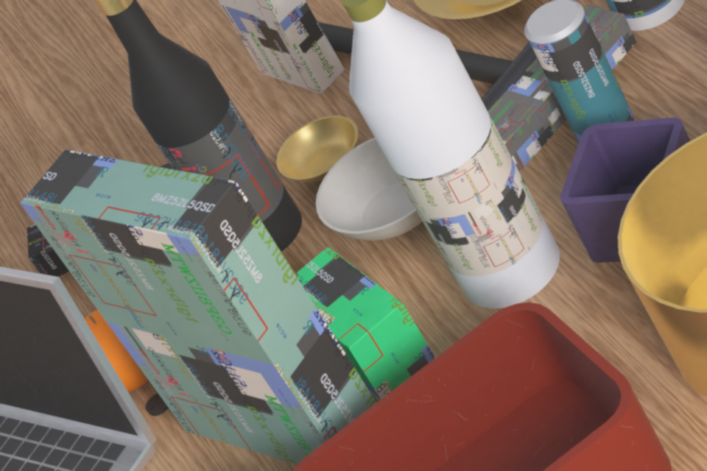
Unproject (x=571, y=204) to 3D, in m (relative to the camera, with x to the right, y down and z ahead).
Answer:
(0.175, -0.024, 1.822)

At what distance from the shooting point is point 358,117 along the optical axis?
7.033 feet

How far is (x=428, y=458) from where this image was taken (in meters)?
1.77

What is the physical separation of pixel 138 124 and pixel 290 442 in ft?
1.87

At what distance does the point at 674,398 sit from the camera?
1726 mm

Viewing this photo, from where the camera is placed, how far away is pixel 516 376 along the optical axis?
1.77 m

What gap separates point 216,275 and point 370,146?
1.360 ft

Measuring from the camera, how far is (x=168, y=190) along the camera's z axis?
1688mm

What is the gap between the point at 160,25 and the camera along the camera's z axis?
7.889 ft

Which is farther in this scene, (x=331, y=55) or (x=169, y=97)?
(x=331, y=55)

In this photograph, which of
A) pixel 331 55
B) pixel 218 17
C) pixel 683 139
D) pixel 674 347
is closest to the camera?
pixel 674 347

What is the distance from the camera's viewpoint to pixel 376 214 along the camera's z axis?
202.4 centimetres

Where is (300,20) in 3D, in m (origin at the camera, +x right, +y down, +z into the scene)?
(-0.050, -0.204, 2.152)

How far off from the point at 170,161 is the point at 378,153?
19.1cm

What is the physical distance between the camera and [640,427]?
1.63 metres

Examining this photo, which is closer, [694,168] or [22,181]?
[694,168]

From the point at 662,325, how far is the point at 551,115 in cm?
37.2
